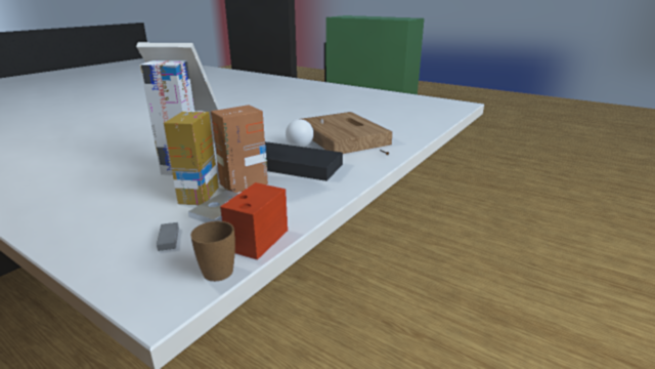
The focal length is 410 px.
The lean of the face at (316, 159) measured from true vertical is 90°.
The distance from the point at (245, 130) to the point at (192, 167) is 3.8 inches.
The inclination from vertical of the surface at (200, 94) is 34°.
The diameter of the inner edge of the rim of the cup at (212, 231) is 1.7 inches.
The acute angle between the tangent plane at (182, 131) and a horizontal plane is 90°.
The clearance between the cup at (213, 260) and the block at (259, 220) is 0.6 inches.
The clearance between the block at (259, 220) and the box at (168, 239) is 2.5 inches.
